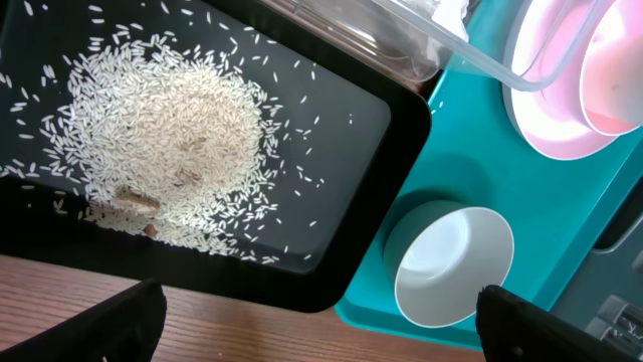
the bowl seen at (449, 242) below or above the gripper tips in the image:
Above.
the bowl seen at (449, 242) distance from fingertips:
10.5 in.
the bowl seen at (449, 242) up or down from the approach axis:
Down.
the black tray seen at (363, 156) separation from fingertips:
7.4 in.
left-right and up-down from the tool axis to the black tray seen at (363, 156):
Right: 1.3 in / down: 1.1 in.
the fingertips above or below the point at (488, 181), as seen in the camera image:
Below.
